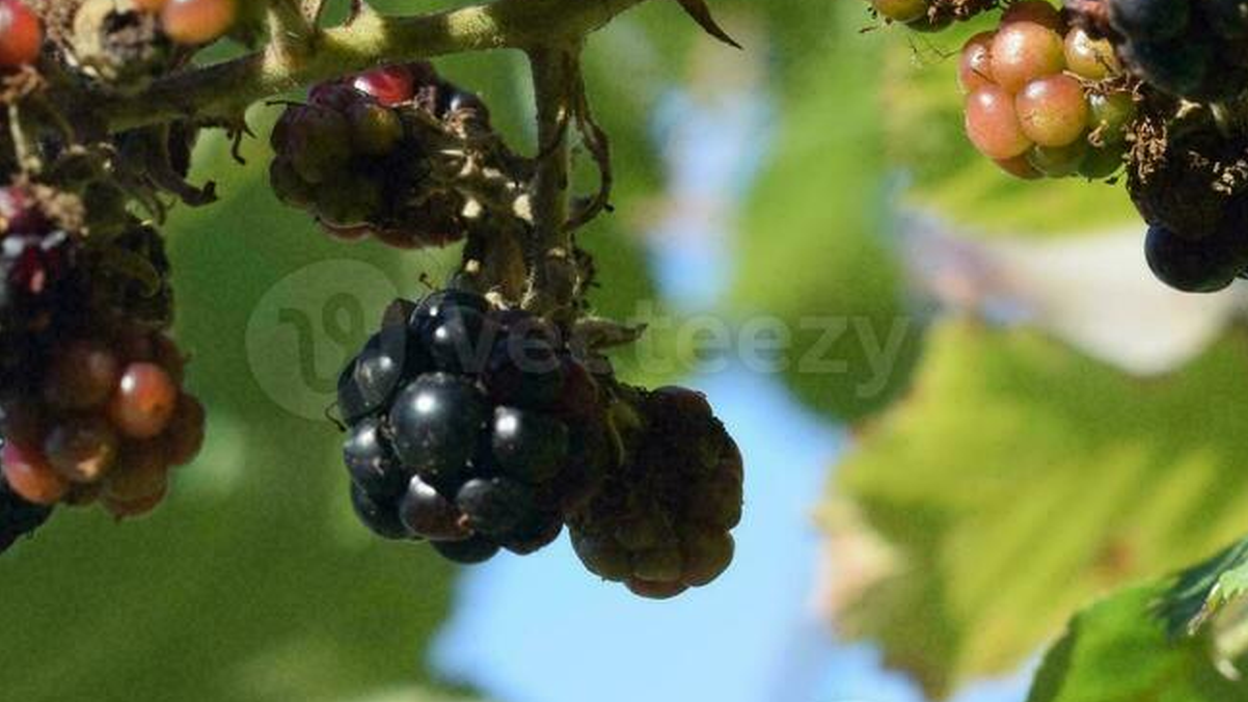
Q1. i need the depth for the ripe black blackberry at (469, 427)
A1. I'd estimate 0.261 m.

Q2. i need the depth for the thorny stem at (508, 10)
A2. I'd estimate 0.261 m.

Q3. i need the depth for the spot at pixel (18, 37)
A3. I'd estimate 0.248 m.

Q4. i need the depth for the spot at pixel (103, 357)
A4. I'd estimate 0.250 m.

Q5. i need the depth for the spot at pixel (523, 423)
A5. I'd estimate 0.262 m.

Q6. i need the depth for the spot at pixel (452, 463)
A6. I'd estimate 0.262 m.

